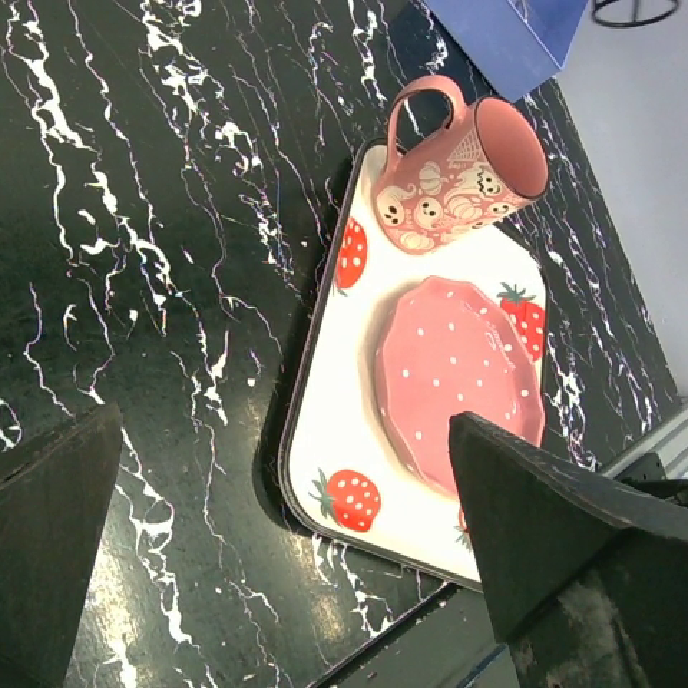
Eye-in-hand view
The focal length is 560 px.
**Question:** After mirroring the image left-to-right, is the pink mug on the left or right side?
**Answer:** left

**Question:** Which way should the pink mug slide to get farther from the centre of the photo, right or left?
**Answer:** right

